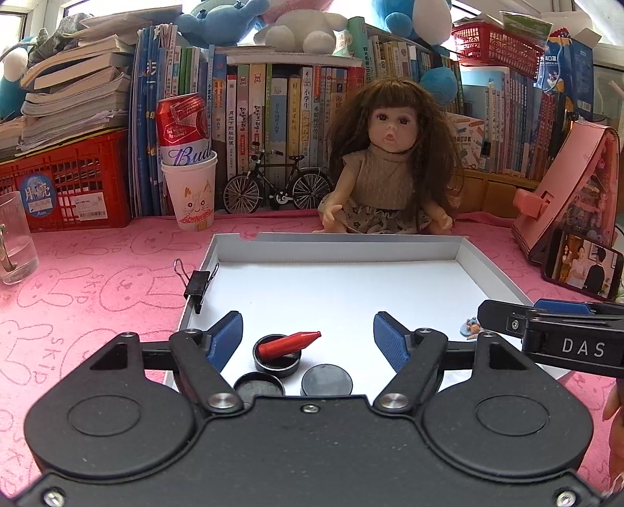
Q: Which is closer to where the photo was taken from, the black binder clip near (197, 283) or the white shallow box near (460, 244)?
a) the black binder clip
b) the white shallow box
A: a)
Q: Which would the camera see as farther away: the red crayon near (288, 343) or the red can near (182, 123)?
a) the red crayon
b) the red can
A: b)
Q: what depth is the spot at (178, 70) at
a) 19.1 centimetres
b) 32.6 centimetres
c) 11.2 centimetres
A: b)
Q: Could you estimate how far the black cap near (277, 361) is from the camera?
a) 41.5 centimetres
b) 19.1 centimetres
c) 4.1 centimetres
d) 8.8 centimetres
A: b)
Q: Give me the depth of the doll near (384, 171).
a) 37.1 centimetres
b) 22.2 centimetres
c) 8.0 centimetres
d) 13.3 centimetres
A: a)
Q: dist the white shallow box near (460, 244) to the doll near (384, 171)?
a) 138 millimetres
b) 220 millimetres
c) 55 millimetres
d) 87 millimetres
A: a)
